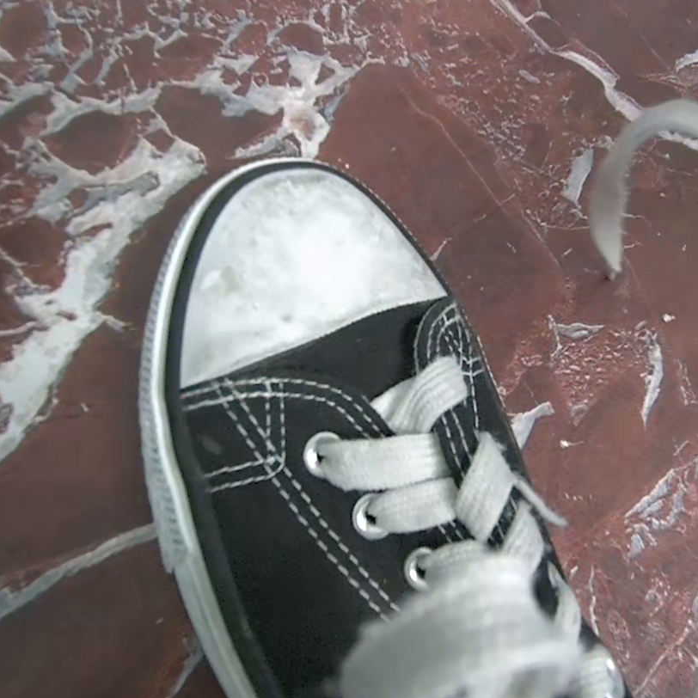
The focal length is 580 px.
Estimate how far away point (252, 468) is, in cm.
12.8
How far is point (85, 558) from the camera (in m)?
0.138
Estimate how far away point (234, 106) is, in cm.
20.2
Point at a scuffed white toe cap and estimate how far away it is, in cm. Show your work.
Position in the image: (310, 262)
Edge pixels: (255, 180), (313, 339)
Apparent size = √((313 − 255)² + (339 − 180)²) = 169 px
True size ≈ 4.2 cm
Depth = focal length × true size ÷ apparent size = 580 × 4.2 ÷ 169 = 14.4 cm
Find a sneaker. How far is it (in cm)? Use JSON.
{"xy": [402, 645], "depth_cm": 8.9}
